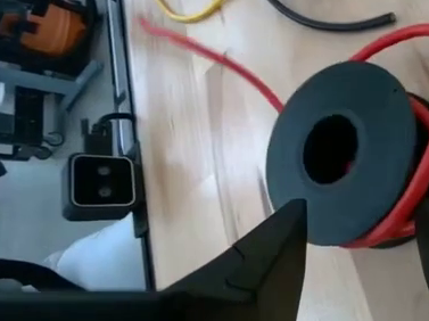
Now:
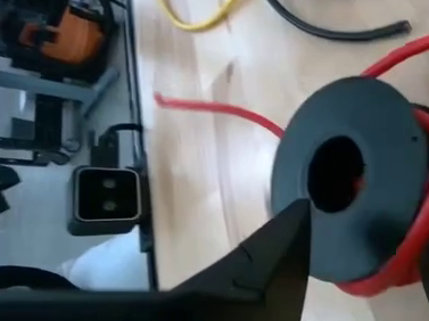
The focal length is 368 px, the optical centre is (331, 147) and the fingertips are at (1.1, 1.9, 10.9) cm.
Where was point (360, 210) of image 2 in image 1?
[352, 183]
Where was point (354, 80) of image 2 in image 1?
[346, 64]
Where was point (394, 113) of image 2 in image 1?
[384, 92]
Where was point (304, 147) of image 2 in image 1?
[299, 126]
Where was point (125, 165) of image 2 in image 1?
[119, 153]
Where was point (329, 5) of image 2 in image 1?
out of view
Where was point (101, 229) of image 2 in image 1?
[97, 214]
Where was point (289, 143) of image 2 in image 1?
[285, 124]
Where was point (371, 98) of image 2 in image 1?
[363, 79]
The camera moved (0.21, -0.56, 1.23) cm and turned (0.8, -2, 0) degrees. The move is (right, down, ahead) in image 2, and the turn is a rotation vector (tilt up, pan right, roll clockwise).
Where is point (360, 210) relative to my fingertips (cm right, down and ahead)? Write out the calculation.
In image 1: (352, 183)
Lens distortion: small
Corrected for the turn = (352, 183) rotated by (-0.8, 2, 0) degrees = (365, 188)
Disparity in y = 188 - 210 = -22 px
Pixels from centre = 188 - 147 = 41 px
Depth = (focal length * move down - pixels from centre * move ahead) / disparity = (368 * (-0.56) - 41 * 1.23) / (-22) = (-206.08 - 50.43) / (-22) = -256.51 / (-22) = 11.7 cm
Right of the camera = (x - centre x) * depth / focal length = (360 - 331) * 11.7 / 368 = 0.9 cm
Down from the camera = (y - centre y) * depth / focal length = (210 - 147) * 11.7 / 368 = 2.0 cm
Offset = (right, down, depth) - fingertips = (0.9, 2.0, 11.7) - (1.1, 1.9, 10.9) = (-0.2, 0.1, 0.8) cm
Between the fingers? maybe
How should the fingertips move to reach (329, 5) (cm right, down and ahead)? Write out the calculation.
In image 1: out of view, so can't triangulate
Estimated depth: about 18.6 cm
Right of the camera = (x - centre x) * depth / focal length = (329 - 331) * 18.6 / 368 = -0.1 cm
Down from the camera = (y - centre y) * depth / focal length = (5 - 147) * 18.6 / 368 = -7.2 cm
Offset = (right, down, depth) - fingertips = (-0.1, -7.2, 18.6) - (1.1, 1.9, 10.9) = (-1.2, -9.1, 7.7) cm
Between the fingers? no
